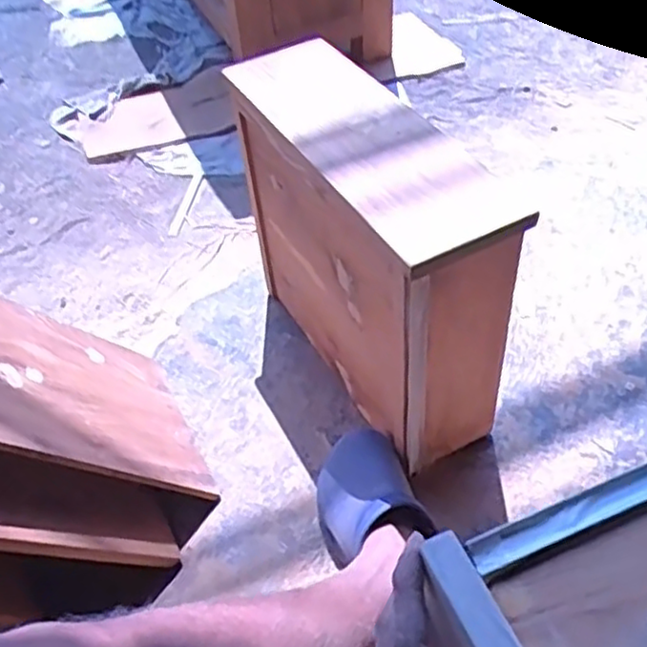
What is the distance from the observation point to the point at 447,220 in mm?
637

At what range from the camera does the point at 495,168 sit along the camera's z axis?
1317 millimetres

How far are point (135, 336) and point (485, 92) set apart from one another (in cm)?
97.9

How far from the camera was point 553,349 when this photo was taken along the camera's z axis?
981 mm

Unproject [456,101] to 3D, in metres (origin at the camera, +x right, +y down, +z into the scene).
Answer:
(0.294, -0.490, 1.573)

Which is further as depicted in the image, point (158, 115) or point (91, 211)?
point (158, 115)

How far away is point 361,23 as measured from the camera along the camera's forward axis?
162.0 cm

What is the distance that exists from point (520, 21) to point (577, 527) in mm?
1670

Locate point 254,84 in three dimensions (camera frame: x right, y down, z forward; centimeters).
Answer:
(-8.0, -27.7, 82.6)

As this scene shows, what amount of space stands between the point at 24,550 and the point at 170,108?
1.123 metres

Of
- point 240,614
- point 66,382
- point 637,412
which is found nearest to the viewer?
point 240,614

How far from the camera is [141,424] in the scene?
2.795 feet

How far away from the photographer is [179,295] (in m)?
1.183

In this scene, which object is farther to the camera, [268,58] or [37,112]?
[37,112]

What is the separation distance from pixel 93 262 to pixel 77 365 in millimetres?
473

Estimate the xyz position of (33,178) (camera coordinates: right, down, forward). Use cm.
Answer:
(-58.8, -29.4, 145.0)

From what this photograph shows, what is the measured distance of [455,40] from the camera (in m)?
1.767

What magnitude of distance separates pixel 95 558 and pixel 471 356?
1.472 feet

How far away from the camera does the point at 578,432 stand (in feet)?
2.927

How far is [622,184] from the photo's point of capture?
1196mm

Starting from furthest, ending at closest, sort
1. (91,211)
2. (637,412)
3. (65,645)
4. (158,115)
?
(158,115), (91,211), (637,412), (65,645)

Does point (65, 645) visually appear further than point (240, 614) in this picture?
No

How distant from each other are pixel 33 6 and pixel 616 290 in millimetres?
1845
